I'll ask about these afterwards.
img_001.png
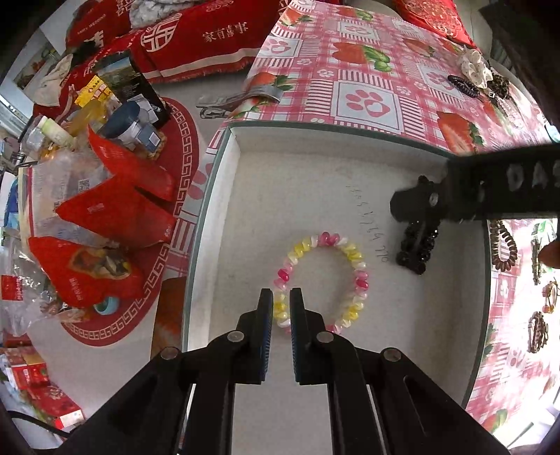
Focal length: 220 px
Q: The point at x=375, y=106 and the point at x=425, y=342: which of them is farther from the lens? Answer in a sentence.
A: From the camera's viewpoint, the farther of the point at x=375, y=106 and the point at x=425, y=342 is the point at x=375, y=106.
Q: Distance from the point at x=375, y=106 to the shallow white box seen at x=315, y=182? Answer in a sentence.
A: The estimated distance from the point at x=375, y=106 to the shallow white box seen at x=315, y=182 is 12 centimetres.
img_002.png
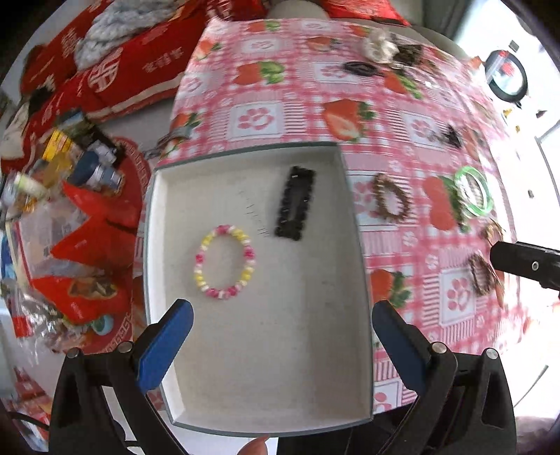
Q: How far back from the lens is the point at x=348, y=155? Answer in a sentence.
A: From the viewpoint of this photo, the point at x=348, y=155 is 24 centimetres away.
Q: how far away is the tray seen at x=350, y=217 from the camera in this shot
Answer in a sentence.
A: From the viewpoint of this photo, the tray seen at x=350, y=217 is 20 centimetres away.
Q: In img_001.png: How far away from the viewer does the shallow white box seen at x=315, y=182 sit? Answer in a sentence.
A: The shallow white box seen at x=315, y=182 has a depth from the camera of 16 centimetres.
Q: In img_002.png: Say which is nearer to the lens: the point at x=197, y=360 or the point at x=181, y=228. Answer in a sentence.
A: Looking at the point at x=197, y=360 and the point at x=181, y=228, what sits nearer the lens is the point at x=197, y=360.
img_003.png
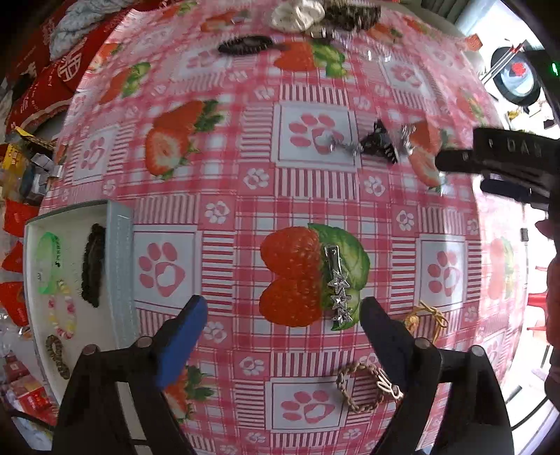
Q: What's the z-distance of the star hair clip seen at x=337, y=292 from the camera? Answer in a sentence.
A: The star hair clip seen at x=337, y=292 is at a depth of 15 centimetres.
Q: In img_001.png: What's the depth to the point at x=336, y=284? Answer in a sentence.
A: The point at x=336, y=284 sits 14 centimetres from the camera.
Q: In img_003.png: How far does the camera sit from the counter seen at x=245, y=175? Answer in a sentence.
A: The estimated depth of the counter seen at x=245, y=175 from the camera is 17 centimetres.
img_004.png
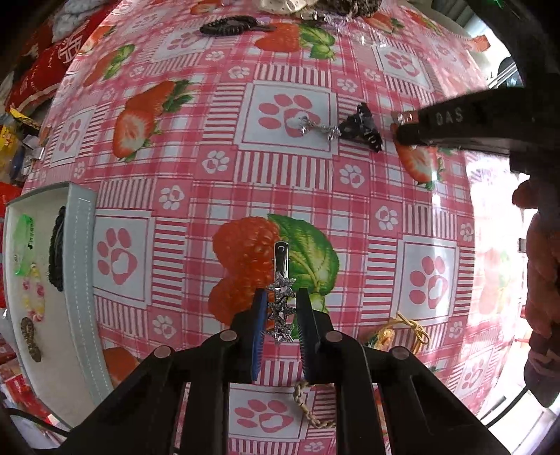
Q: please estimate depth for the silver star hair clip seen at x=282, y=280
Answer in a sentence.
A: Measured from the camera, the silver star hair clip seen at x=282, y=280 is 12 centimetres away.
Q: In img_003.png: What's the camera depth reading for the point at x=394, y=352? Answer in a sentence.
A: The distance between the lens and the point at x=394, y=352 is 7 centimetres.
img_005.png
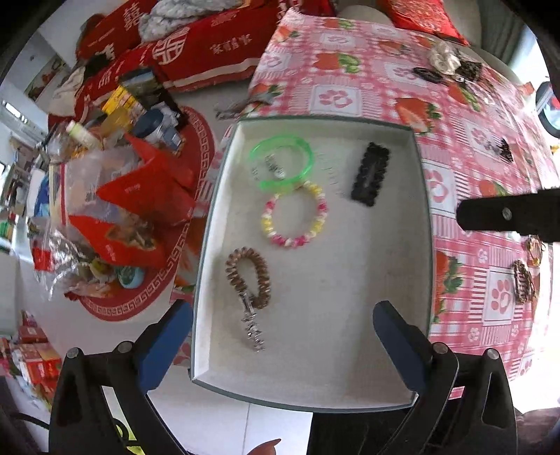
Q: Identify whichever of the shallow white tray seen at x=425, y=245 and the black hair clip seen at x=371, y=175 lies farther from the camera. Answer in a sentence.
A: Of the shallow white tray seen at x=425, y=245 and the black hair clip seen at x=371, y=175, the more remote from the camera is the black hair clip.
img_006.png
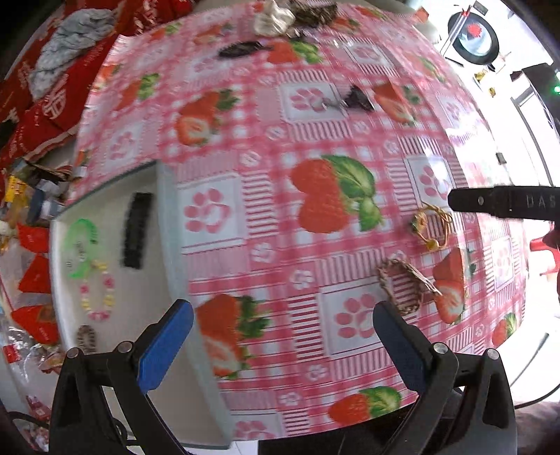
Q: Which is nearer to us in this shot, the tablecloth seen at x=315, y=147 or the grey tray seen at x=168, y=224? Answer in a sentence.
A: In this photo, of the tablecloth seen at x=315, y=147 and the grey tray seen at x=168, y=224, the one closer to the camera is the grey tray.
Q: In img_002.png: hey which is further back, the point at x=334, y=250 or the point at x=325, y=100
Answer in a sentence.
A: Of the point at x=334, y=250 and the point at x=325, y=100, the one farther from the camera is the point at x=325, y=100.
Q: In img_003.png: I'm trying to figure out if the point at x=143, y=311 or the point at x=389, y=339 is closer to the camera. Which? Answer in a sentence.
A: Of the point at x=143, y=311 and the point at x=389, y=339, the lower depth value goes to the point at x=389, y=339.
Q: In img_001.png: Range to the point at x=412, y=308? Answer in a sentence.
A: The point at x=412, y=308 has a depth from the camera of 13 centimetres.
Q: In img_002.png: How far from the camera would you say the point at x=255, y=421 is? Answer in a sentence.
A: The point at x=255, y=421 sits 17 centimetres from the camera.
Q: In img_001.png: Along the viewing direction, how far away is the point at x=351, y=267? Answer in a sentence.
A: Seen from the camera, the point at x=351, y=267 lies at a depth of 14 centimetres.
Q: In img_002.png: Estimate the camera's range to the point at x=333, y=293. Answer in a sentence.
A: Looking through the camera, the point at x=333, y=293 is about 20 centimetres away.
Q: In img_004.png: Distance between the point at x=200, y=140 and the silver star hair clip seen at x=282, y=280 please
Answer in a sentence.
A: The segment joining the point at x=200, y=140 and the silver star hair clip seen at x=282, y=280 has a length of 12 centimetres.
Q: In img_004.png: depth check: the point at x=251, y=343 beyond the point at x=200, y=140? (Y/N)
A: N
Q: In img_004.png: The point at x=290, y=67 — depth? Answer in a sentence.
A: The camera is separated from the point at x=290, y=67 by 15 centimetres.
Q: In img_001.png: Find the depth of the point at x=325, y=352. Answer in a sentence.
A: The z-distance from the camera to the point at x=325, y=352 is 7 centimetres.
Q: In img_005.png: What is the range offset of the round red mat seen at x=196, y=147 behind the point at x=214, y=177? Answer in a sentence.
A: The distance from the camera to the round red mat seen at x=196, y=147 minus the distance to the point at x=214, y=177 comes out to 28 centimetres.
